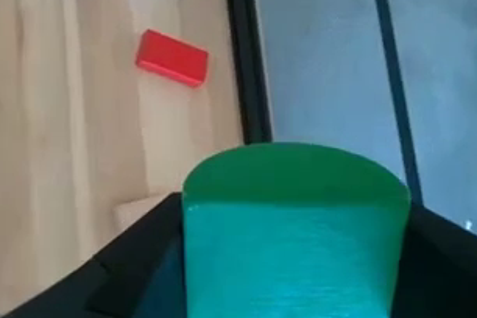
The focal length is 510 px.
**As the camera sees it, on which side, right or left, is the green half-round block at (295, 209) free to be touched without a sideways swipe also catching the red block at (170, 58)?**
right

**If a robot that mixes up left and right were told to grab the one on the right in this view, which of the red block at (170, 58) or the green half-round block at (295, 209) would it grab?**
the red block

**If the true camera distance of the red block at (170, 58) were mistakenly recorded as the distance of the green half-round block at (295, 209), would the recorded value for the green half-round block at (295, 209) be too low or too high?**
too high

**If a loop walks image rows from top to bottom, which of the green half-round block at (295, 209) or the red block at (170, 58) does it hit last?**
the green half-round block

